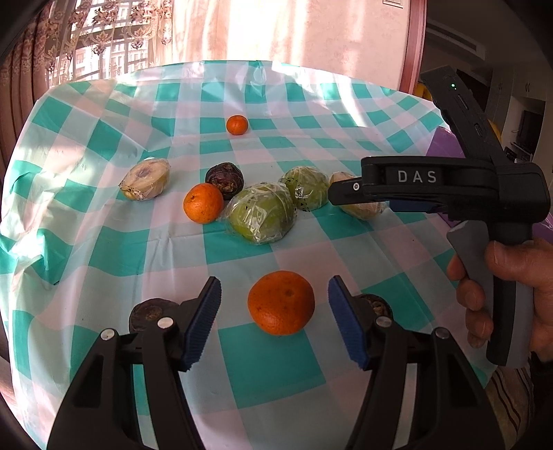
camera depth of the point at <373, 56> = 59.2 centimetres
camera depth of the point at <127, 338> = 6.0 centimetres
camera depth of the point at <279, 302> = 11.3 centimetres
camera depth of the point at <372, 340> = 6.2 centimetres
camera depth of the point at <312, 296> = 12.2 centimetres
